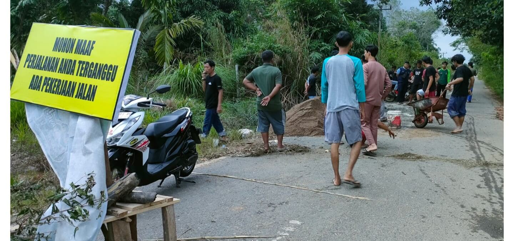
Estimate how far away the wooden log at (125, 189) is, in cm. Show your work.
Opposite edges: (107, 202), (139, 179)
Actual size ≈ 28.8 cm
Size in pixels = √((139 − 107)² + (202 − 179)²) = 39 px
Focal length ≈ 410 px
Distance from the camera = focal length × actual size / size in pixels = 410 × 28.8 / 39 = 302.8 cm
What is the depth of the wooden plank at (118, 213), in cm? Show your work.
Opposite edges: (107, 209), (127, 214)
Actual size ≈ 14.0 cm
Size in pixels = √((127 − 107)² + (214 − 209)²) = 21 px
Distance from the camera = focal length × actual size / size in pixels = 410 × 14.0 / 21 = 273.3 cm
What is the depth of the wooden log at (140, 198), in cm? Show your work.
Opposite edges: (120, 198), (154, 200)
Actual size ≈ 25.6 cm
Size in pixels = √((154 − 120)² + (200 − 198)²) = 34 px
Distance from the camera = focal length × actual size / size in pixels = 410 × 25.6 / 34 = 308.7 cm
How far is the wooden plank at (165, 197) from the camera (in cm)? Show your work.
Opposite edges: (156, 197), (173, 199)
Actual size ≈ 13.1 cm
Size in pixels = √((173 − 156)² + (199 − 197)²) = 17 px
Distance from the camera = focal length × actual size / size in pixels = 410 × 13.1 / 17 = 315.9 cm
